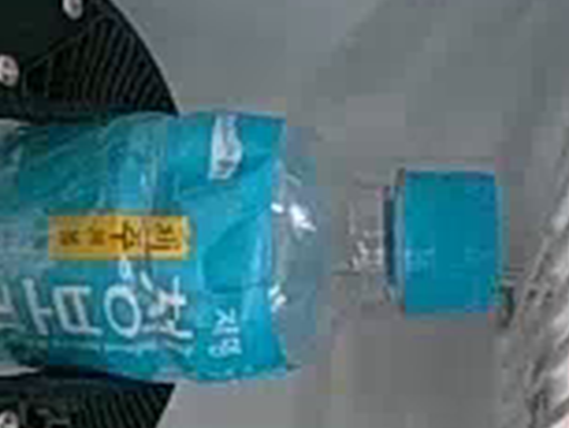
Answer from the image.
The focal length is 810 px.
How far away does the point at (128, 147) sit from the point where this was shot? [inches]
roughly 6.5 inches
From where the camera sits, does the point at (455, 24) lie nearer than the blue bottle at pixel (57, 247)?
no
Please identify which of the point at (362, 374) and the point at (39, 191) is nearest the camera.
the point at (39, 191)
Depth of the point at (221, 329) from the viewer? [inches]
roughly 6.2 inches
